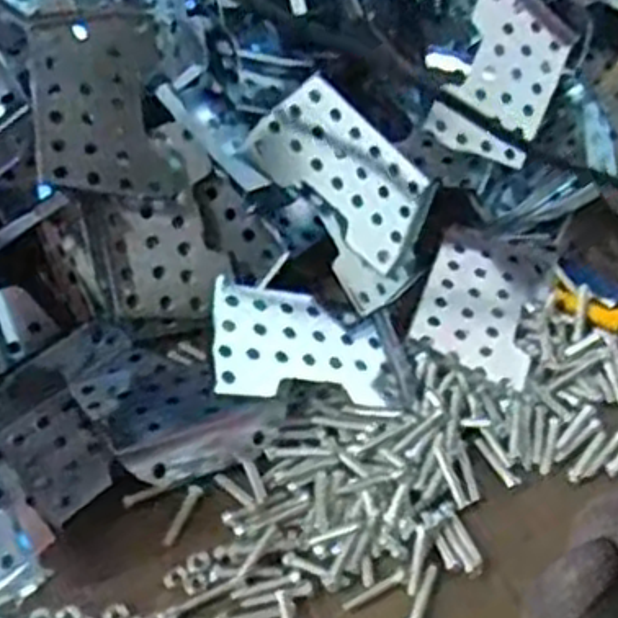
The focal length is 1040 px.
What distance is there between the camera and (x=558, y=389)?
1.190 ft

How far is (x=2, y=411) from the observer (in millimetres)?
348

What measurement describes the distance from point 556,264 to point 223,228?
12.6 centimetres

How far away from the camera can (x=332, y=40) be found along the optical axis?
0.407 metres

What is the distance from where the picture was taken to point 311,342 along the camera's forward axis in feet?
1.161

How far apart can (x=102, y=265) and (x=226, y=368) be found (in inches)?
2.69

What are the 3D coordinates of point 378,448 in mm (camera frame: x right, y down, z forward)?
(23, 47, 346)

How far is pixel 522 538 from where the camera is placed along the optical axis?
1.090 feet

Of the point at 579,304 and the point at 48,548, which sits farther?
the point at 579,304

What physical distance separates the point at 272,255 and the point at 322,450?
2.93 inches

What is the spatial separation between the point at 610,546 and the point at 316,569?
0.099 meters

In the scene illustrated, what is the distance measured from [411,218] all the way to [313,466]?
10.2 cm

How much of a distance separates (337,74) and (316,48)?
13 mm

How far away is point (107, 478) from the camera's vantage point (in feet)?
1.096

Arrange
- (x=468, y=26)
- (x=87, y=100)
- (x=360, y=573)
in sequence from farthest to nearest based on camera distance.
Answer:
(x=468, y=26) > (x=87, y=100) > (x=360, y=573)

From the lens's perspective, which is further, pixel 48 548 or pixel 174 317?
pixel 174 317

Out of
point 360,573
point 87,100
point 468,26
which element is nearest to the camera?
point 360,573

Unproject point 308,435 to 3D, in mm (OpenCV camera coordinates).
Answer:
(0, 43, 352)

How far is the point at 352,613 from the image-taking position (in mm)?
318

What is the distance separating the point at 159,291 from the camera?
371mm

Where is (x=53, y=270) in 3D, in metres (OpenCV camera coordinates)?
(-0.089, -0.013, 0.370)

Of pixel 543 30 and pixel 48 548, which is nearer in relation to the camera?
pixel 48 548

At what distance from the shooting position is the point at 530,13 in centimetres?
40.4
